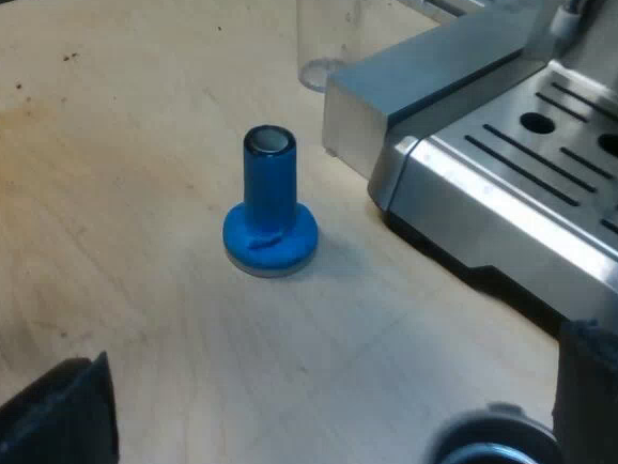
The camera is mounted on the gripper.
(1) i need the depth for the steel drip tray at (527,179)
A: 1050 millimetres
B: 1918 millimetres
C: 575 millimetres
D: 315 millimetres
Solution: D: 315 millimetres
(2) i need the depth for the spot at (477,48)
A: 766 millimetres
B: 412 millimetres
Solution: B: 412 millimetres
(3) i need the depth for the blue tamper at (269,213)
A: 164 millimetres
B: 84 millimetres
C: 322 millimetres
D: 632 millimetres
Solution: C: 322 millimetres
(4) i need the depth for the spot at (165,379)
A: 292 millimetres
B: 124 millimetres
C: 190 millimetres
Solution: A: 292 millimetres
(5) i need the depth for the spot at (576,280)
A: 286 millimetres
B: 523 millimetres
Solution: A: 286 millimetres
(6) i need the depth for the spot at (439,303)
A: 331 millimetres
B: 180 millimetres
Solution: A: 331 millimetres
